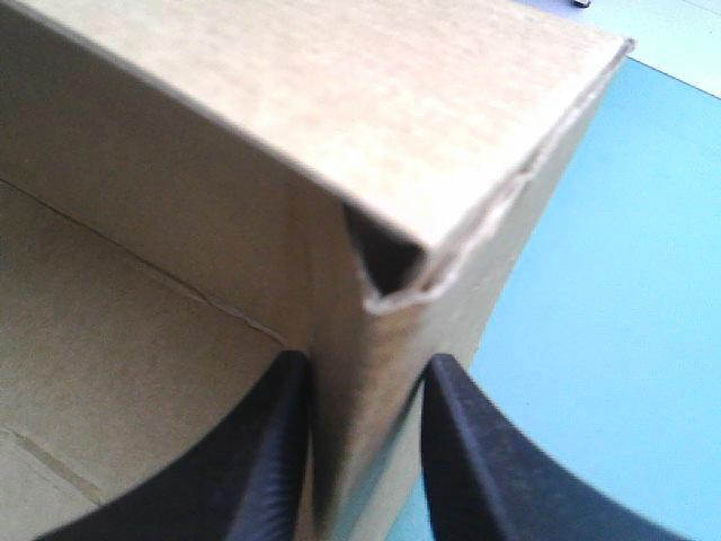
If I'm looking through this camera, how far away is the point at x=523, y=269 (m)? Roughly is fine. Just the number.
0.31

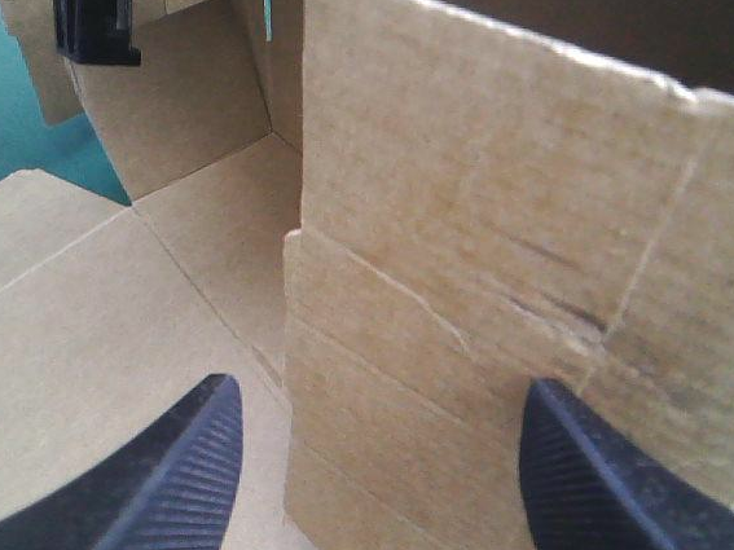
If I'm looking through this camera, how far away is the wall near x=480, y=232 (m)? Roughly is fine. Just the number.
0.12

